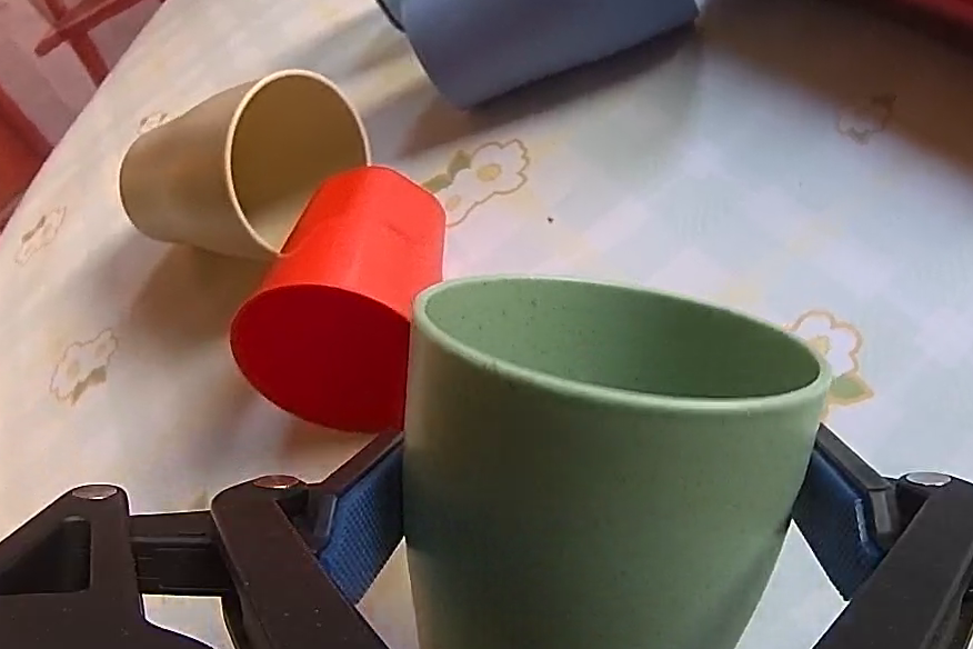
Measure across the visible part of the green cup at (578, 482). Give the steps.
Physical span ~ 5.5 cm
Endpoints: (403, 482), (802, 482)
Apparent span = 802 - 403 = 399 px
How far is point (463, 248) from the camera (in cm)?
30.0
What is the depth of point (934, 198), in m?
0.248
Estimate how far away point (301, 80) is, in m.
0.300
